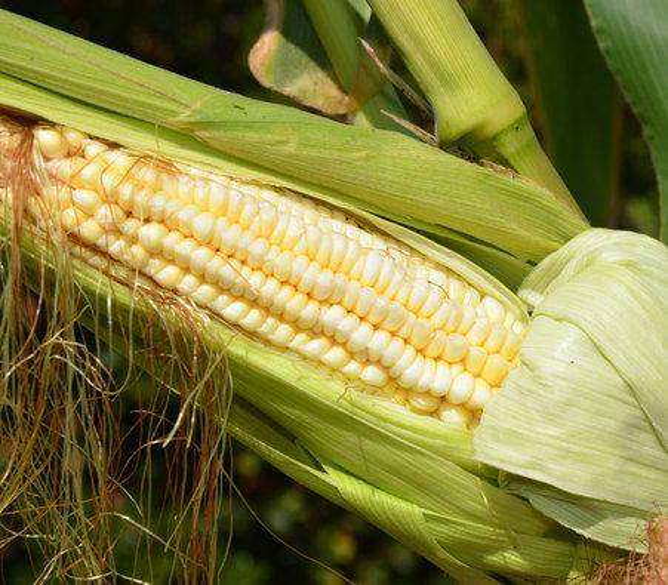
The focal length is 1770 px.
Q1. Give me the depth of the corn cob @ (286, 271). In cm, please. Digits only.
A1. 51.0

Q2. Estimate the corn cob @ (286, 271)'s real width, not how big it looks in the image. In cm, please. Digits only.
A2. 4.3

